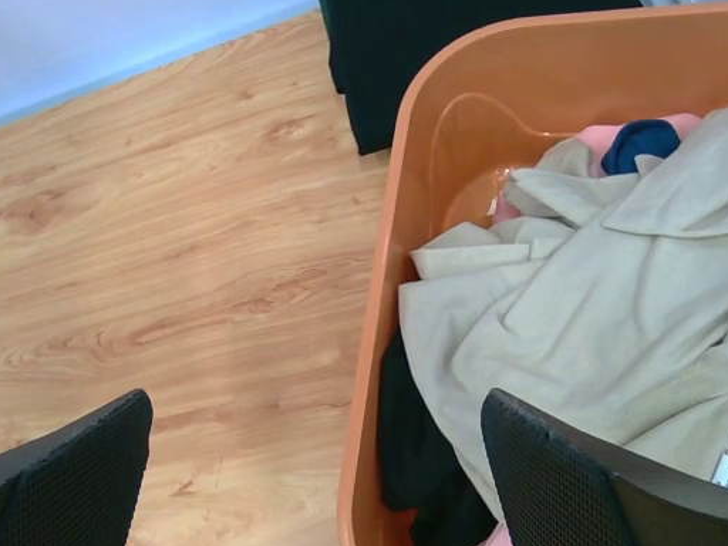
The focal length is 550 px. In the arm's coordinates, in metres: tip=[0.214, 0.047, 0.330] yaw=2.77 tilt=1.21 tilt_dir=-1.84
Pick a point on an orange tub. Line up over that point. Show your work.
Orange tub: at (370, 464)
Spot straight below the gripper: (403, 468)
Error right in the picture ~ -0.016 m
Error up in the picture ~ 0.002 m
Picture right, in the arm's axes = (cos(yaw), sin(yaw)) = (cos(2.77), sin(2.77)) = (-0.932, 0.363)
Picture up, in the arm's axes = (-sin(yaw), cos(yaw)) = (-0.363, -0.932)
Move = error right * picture right + error up * picture up = -0.016 * (-0.932, 0.363) + 0.002 * (-0.363, -0.932) = (0.014, -0.008) m
Target = tip + move = (0.214, 0.047) + (0.014, -0.008) = (0.228, 0.039) m
Distance to move = sqrt(0.014**2 + (-0.008)**2) = 0.016 m
Lined up before moving (within 0.02 m)? 0.016 < 0.02, so yes
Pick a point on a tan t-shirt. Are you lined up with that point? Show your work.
Tan t-shirt: at (596, 322)
Spot straight below the gripper: (403, 468)
Error right in the picture ~ 0.108 m
Error up in the picture ~ 0.070 m
Picture right, in the arm's axes = (cos(yaw), sin(yaw)) = (cos(2.77), sin(2.77)) = (-0.932, 0.363)
Picture up, in the arm's axes = (-sin(yaw), cos(yaw)) = (-0.363, -0.932)
Move = error right * picture right + error up * picture up = 0.108 * (-0.932, 0.363) + 0.070 * (-0.363, -0.932) = (-0.126, -0.026) m
Target = tip + move = (0.214, 0.047) + (-0.126, -0.026) = (0.088, 0.021) m
Distance to move = sqrt((-0.126)**2 + (-0.026)**2) = 0.129 m
Lined up (within 0.02 m)? 0.129 >= 0.02, so no
